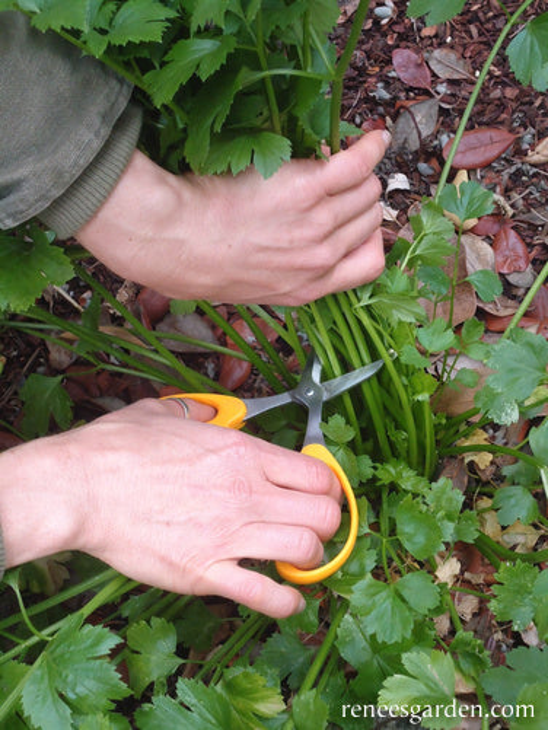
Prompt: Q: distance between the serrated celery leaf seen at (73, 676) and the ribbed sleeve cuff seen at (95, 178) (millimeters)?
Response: 281mm

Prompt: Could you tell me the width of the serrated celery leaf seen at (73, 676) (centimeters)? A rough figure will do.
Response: 7cm

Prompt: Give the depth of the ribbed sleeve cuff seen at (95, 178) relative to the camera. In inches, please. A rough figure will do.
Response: 27in

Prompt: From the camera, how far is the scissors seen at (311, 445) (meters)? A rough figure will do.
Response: 0.78m

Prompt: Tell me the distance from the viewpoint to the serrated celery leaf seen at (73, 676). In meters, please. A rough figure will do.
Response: 0.67m

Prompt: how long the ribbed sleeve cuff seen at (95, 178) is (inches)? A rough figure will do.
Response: 3in

